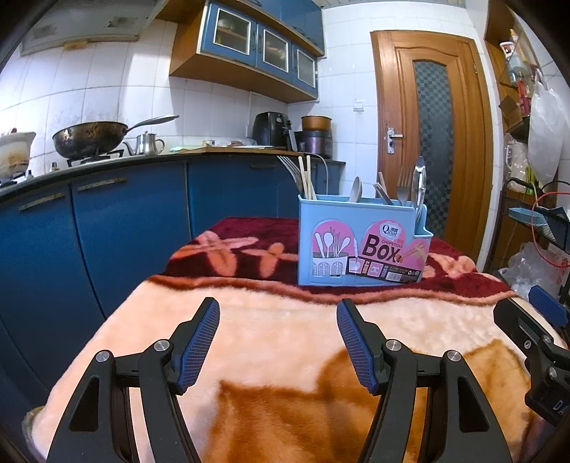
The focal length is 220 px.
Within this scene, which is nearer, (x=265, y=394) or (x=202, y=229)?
(x=265, y=394)

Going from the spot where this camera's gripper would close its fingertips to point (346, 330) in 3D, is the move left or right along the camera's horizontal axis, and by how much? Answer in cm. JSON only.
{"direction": "right", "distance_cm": 3.3}

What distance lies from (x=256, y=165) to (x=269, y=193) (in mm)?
159

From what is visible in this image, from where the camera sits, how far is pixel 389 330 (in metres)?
0.183

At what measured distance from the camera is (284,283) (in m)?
0.274

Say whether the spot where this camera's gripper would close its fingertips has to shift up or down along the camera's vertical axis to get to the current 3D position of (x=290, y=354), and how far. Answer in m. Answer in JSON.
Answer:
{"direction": "down", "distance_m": 0.057}

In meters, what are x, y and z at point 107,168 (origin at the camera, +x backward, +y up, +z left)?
(-0.427, 0.201, 0.463)

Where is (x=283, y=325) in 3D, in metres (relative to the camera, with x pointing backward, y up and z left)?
(-0.199, -0.077, -0.003)

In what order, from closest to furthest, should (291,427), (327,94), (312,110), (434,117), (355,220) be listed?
(291,427)
(355,220)
(434,117)
(327,94)
(312,110)

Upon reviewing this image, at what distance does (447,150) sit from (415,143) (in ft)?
0.792

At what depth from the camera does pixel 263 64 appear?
96.0cm

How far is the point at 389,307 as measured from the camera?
21.8 centimetres

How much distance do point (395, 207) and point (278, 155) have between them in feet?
2.679

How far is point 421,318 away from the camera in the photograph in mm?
194

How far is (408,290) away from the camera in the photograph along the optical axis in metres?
0.248

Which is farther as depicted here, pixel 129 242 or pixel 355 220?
pixel 129 242

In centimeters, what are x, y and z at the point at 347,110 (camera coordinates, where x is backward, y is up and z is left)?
(-139.5, 101.3, -50.8)

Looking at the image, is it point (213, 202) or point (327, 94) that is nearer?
point (213, 202)

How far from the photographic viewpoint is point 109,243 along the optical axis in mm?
486

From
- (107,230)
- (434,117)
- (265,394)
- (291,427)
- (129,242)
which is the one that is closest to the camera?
(291,427)

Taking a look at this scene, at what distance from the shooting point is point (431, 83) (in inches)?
35.72

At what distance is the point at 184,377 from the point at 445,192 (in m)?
1.600

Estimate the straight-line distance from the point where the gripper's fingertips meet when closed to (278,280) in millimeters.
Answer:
156

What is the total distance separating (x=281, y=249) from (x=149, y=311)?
9.45 inches

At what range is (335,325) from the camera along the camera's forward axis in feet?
0.647

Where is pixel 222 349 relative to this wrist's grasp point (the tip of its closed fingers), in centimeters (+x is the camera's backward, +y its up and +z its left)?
(-3.7, -5.6, 4.9)

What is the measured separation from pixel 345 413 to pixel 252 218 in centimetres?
50.8
